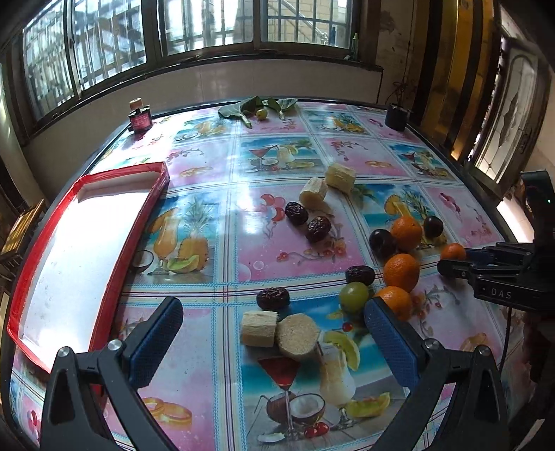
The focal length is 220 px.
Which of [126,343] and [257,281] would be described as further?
[257,281]

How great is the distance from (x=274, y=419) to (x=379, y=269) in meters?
0.16

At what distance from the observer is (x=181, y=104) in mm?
1042

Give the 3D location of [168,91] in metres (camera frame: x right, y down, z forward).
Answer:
(-0.616, -0.780, 0.958)

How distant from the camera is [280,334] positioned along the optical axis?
13.9 centimetres

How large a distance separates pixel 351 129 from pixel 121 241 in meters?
0.46

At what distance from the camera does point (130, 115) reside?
40.5cm

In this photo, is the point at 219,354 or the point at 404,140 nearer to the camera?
the point at 219,354

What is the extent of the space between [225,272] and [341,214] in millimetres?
144

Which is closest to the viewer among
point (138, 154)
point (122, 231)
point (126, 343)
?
point (126, 343)

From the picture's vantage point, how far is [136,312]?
15.8 centimetres

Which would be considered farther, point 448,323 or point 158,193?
point 158,193

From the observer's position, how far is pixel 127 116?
97.8 centimetres

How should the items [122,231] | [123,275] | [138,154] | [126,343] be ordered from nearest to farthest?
[126,343] < [123,275] < [122,231] < [138,154]

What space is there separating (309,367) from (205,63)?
131.9 cm

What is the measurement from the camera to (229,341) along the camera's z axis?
0.15m

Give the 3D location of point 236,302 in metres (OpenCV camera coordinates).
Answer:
(-0.035, 0.065, 0.174)

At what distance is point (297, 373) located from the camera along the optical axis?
134mm

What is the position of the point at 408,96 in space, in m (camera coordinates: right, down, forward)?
(0.901, -0.897, 1.097)

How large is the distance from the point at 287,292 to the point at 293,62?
1270 millimetres

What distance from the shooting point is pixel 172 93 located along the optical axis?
0.98 m

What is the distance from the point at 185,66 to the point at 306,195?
1.19 m

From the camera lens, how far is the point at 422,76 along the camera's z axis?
36.04 inches
